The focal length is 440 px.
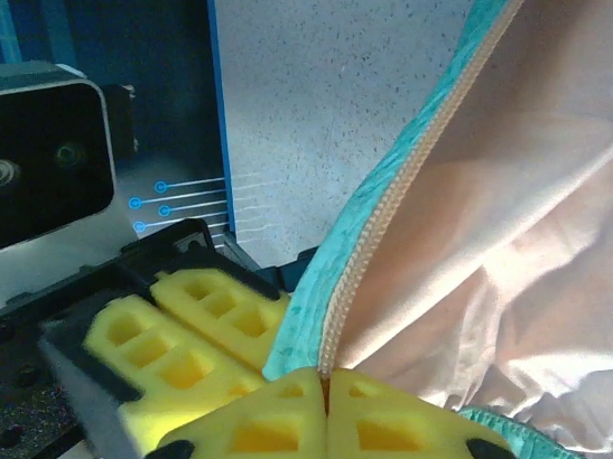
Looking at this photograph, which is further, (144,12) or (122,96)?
(144,12)

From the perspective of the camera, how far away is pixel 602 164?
5.47 inches

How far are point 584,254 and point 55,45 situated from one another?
62.5cm

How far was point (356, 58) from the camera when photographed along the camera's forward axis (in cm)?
28.9

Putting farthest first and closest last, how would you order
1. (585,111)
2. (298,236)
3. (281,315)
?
(298,236)
(585,111)
(281,315)

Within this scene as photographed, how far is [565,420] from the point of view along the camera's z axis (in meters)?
0.163

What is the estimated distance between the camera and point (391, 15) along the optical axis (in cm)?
24.9

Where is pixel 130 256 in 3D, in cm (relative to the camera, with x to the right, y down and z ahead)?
(-5.9, 0.9, 15.0)

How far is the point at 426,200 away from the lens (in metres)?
0.159

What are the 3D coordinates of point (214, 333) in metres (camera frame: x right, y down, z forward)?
(-0.024, 0.028, 0.118)

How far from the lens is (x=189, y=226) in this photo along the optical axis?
180mm

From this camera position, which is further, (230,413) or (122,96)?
(122,96)

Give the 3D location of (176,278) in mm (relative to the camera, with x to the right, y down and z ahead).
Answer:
(-40, 15, 138)

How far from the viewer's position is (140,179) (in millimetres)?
643

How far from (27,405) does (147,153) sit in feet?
1.824

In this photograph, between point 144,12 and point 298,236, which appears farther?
point 144,12

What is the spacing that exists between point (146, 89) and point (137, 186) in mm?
138

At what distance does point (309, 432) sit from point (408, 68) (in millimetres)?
223

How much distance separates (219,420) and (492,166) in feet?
0.436

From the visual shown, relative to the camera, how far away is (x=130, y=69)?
59.9 cm

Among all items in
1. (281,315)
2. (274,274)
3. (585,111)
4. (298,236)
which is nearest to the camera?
(281,315)

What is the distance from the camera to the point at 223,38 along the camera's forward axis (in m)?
0.546

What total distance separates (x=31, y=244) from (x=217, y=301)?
2.39 inches
